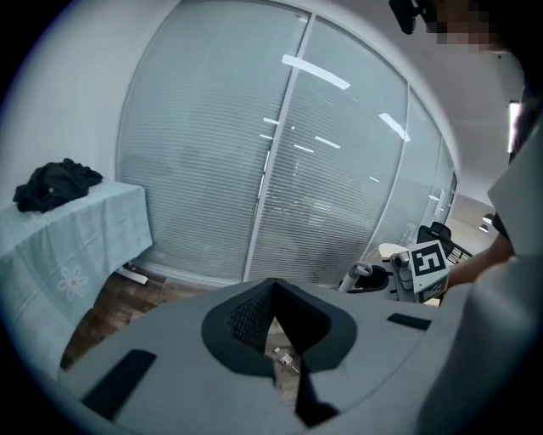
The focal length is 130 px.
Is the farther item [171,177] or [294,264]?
[294,264]

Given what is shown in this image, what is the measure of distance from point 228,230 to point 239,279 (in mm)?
483

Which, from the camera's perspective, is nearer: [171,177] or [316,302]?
[316,302]

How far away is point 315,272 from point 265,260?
521 mm

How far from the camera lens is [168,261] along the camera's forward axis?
0.857 meters

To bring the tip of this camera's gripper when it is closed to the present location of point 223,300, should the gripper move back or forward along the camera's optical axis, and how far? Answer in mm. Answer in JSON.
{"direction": "back", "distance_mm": 46}

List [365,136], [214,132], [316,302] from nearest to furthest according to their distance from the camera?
1. [316,302]
2. [214,132]
3. [365,136]

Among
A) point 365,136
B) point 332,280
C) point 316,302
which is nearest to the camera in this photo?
point 316,302

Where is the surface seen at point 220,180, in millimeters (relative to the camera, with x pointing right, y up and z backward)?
(-315, 207, -721)

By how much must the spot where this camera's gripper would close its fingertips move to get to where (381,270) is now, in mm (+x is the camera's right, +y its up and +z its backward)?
(201, -54, -83)

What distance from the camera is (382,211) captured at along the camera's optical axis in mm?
1004

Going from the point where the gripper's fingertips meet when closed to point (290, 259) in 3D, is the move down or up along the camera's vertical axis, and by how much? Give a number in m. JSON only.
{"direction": "down", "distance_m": 0.310}

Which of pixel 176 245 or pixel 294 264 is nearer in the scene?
pixel 176 245

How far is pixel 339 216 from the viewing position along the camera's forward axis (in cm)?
93.6

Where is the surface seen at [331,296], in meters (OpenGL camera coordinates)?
(0.035, -0.049, -0.066)

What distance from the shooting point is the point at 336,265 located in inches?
45.15

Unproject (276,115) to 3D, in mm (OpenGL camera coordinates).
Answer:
(19, 574, -634)

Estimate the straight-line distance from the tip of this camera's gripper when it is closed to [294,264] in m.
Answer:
1.016

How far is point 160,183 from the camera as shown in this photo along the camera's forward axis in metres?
0.651

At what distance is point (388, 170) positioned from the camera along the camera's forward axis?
0.859 m

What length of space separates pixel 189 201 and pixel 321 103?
1.041 metres

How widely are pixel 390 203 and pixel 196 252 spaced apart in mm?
1775

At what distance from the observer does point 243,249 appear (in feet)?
3.020

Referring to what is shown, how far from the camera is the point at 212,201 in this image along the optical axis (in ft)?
2.485

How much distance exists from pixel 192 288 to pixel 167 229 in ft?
1.710

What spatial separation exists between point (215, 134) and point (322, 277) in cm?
147.8

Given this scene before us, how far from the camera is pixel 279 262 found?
1004 mm
